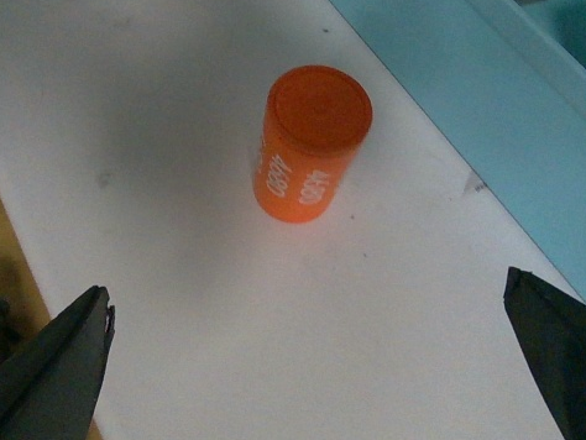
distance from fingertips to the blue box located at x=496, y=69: 19.0 cm
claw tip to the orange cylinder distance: 11.9 cm
